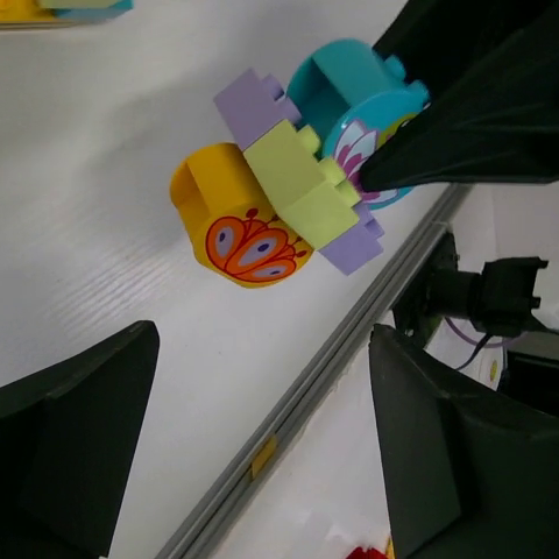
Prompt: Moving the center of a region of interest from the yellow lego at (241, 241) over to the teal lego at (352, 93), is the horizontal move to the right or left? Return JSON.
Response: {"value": "right"}

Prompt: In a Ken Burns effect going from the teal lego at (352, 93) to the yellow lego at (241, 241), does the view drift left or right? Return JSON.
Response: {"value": "left"}

